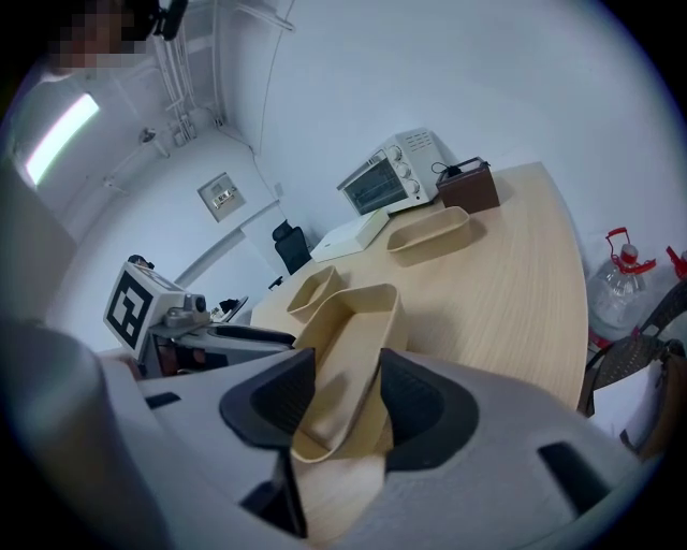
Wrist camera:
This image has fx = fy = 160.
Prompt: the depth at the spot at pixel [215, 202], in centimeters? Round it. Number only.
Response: 177

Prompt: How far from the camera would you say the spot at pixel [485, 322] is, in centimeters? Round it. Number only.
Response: 14

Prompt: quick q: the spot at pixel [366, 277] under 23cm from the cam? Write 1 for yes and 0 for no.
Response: 0

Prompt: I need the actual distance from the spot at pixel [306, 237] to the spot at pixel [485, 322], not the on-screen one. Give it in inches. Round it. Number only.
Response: 100

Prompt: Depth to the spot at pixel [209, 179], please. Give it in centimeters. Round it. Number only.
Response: 169

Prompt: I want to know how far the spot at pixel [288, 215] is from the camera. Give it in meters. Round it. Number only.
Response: 2.27

